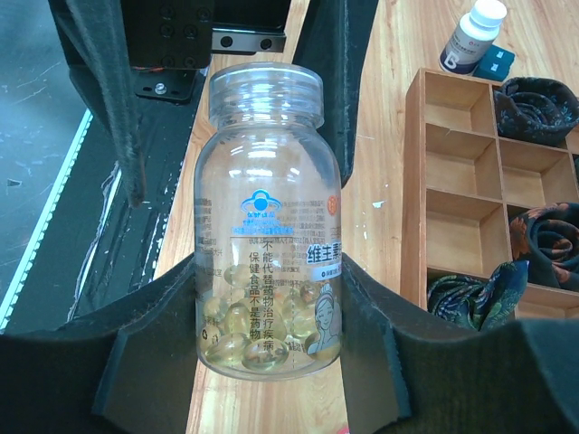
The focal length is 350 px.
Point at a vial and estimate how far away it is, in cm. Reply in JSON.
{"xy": [268, 223], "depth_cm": 9.9}
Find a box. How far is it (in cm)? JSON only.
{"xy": [471, 178], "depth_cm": 41.9}
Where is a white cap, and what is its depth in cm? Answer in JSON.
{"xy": [487, 18], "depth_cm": 42.2}
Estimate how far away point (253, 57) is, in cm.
47.9
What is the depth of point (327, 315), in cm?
10.5
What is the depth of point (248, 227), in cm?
10.0
